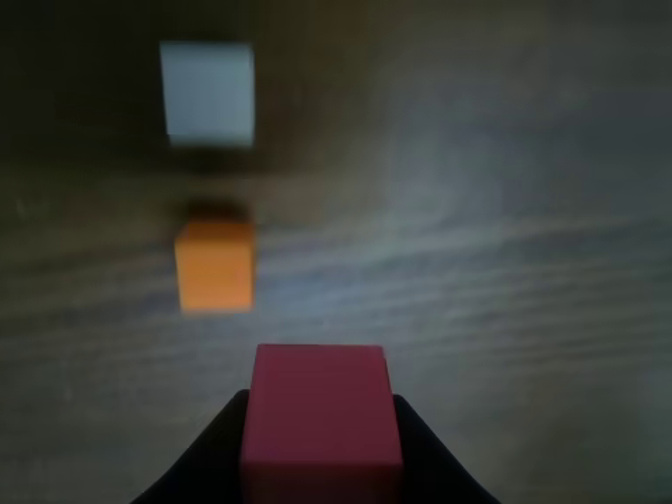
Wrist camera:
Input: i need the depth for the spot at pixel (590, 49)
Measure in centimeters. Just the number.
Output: 17.3
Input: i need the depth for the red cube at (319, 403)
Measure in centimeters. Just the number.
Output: 7.9
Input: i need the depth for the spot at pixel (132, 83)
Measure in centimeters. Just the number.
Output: 15.4
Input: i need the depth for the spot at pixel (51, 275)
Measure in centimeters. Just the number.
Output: 17.5
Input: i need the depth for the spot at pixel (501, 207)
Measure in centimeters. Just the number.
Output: 19.2
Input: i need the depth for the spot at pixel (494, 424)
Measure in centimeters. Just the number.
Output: 23.8
